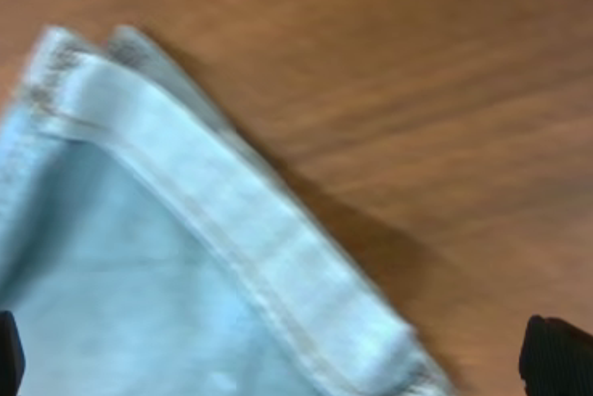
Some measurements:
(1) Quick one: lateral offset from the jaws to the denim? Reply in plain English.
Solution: Relative to the jaws, the side-to-side position of the denim is 7.3 centimetres to the left.
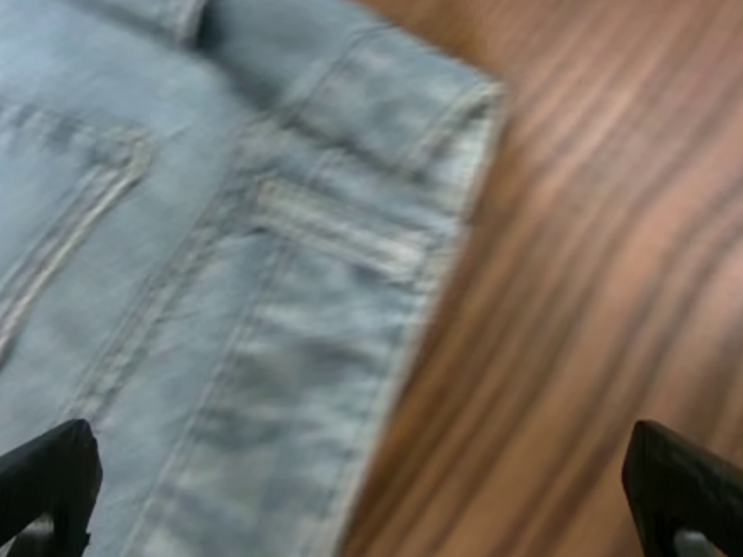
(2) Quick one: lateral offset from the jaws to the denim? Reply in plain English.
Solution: Relative to the jaws, the side-to-side position of the denim is 3.9 centimetres to the left.
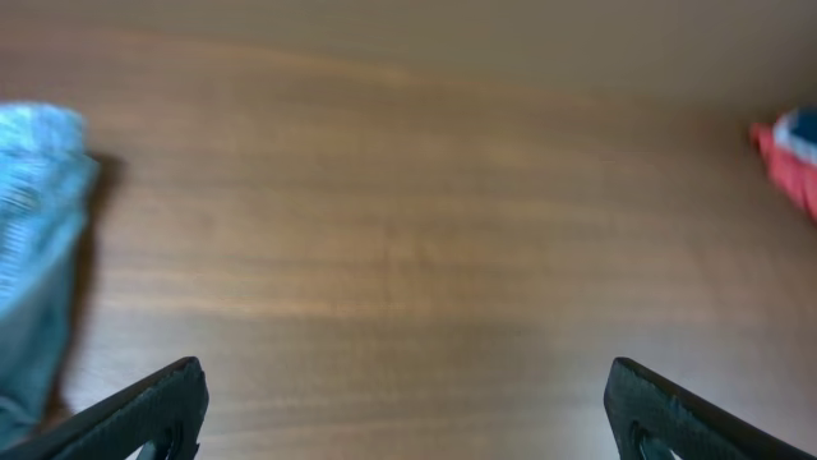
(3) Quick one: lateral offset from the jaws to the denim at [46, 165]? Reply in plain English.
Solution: Relative to the jaws, the side-to-side position of the denim at [46, 165] is 28.4 centimetres to the left.
